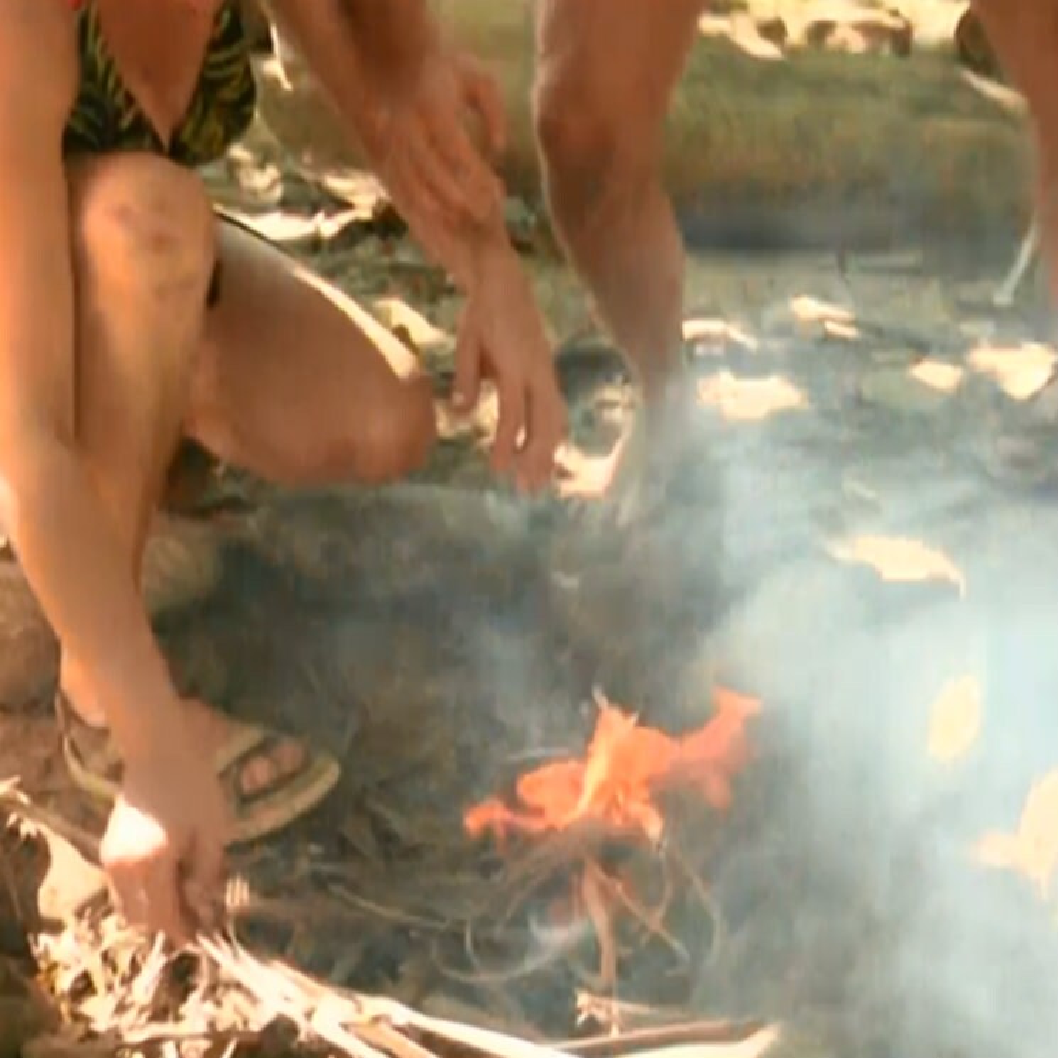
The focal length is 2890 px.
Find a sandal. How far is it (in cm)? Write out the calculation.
Location: (229, 767)
Edges: (64, 747), (325, 795)
Size in the image = sqrt((325 - 64)**2 + (795 - 747)**2) = 265 px
Physical size ~ 23.4 cm
Depth = focal length * physical size / size in the image = 2890 * 23.4 / 265 = 255.2 cm
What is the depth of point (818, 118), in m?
2.531
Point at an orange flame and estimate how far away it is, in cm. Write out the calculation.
Location: (625, 773)
Edges: (466, 827), (759, 710)
Size in the image = sqrt((759 - 466)**2 + (827 - 710)**2) = 315 px
Physical size ~ 27.8 cm
Depth = focal length * physical size / size in the image = 2890 * 27.8 / 315 = 255.1 cm
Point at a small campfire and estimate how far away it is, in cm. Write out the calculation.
Location: (619, 827)
Edges: (526, 966), (719, 688)
Size in the image = sqrt((719 - 526)**2 + (966 - 688)**2) = 338 px
Physical size ~ 29.8 cm
Depth = focal length * physical size / size in the image = 2890 * 29.8 / 338 = 254.8 cm
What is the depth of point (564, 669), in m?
2.564
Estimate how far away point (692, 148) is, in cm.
253.9
